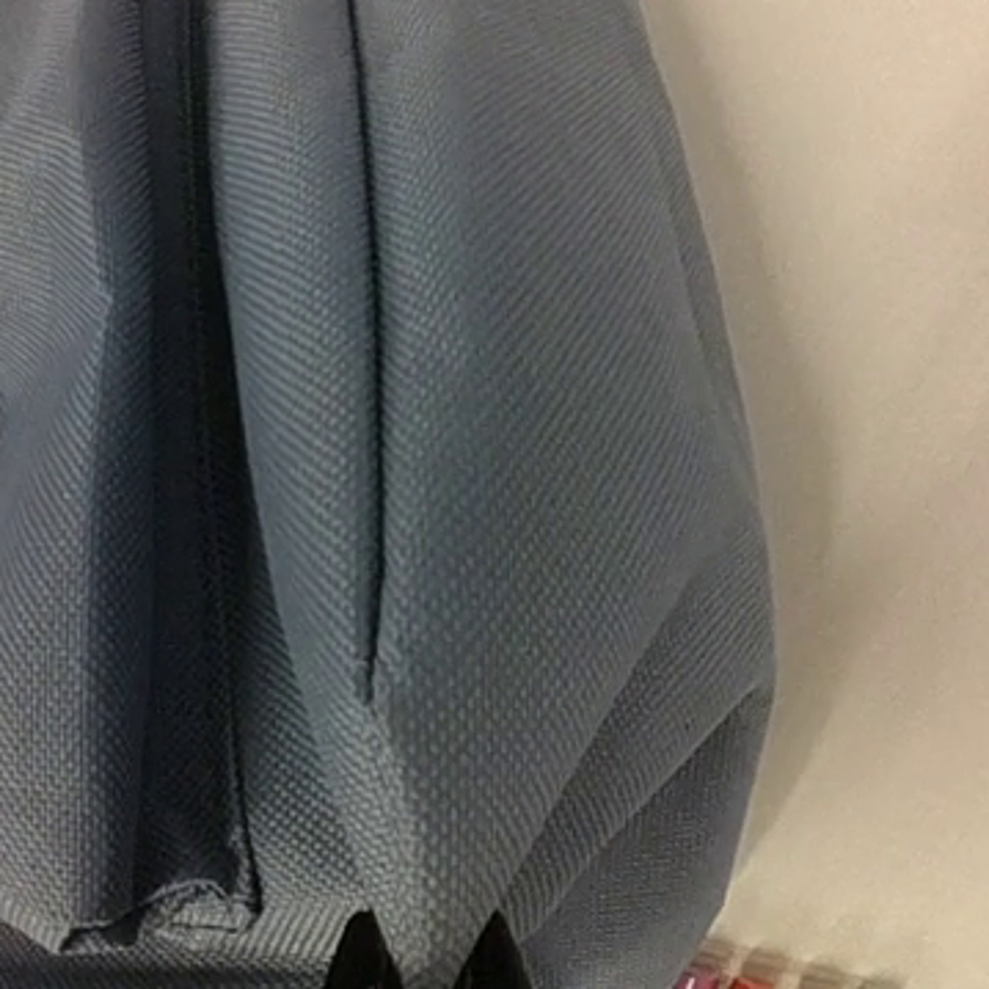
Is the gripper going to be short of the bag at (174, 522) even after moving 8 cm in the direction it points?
No.
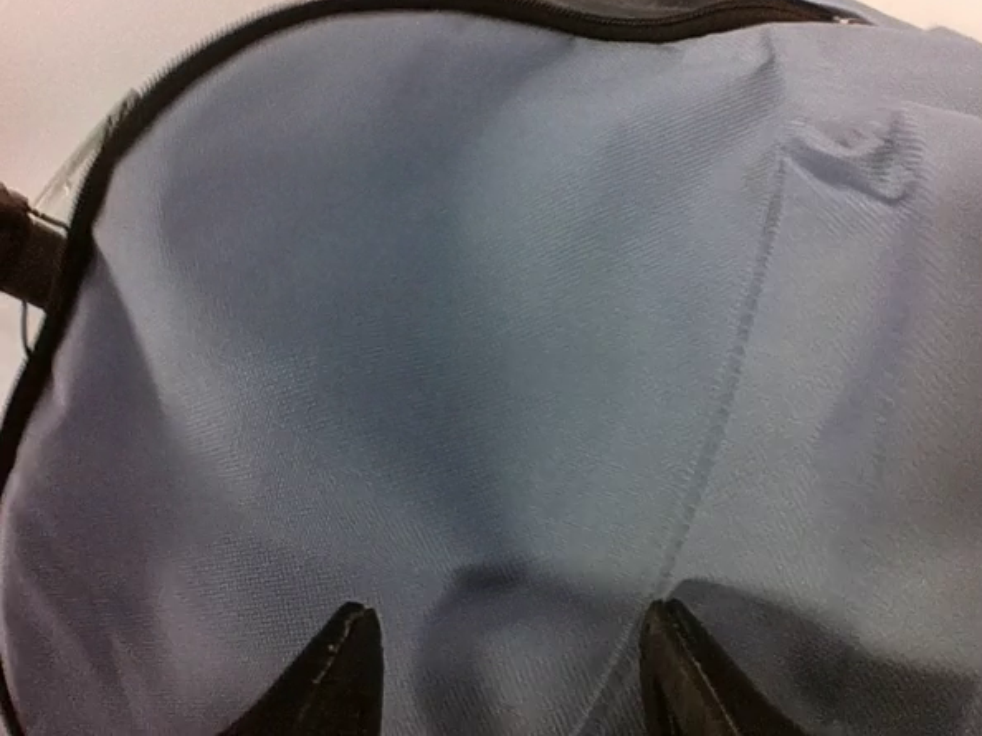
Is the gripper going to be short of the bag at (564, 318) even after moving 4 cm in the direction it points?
Yes.
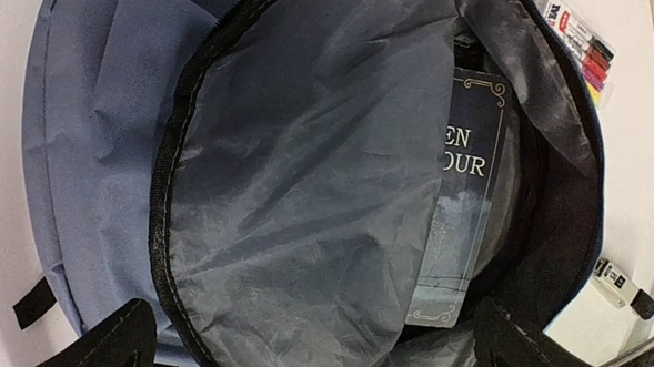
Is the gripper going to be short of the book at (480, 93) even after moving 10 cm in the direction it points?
Yes.
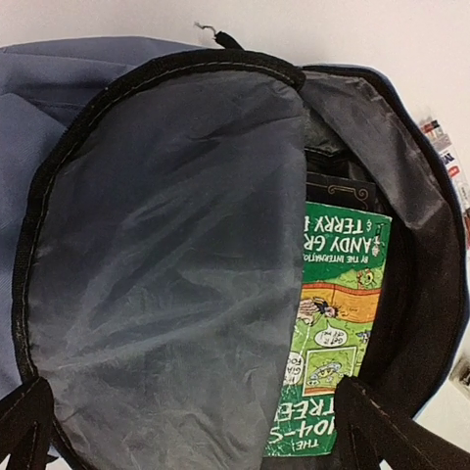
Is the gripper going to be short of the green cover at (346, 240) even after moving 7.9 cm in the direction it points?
Yes.
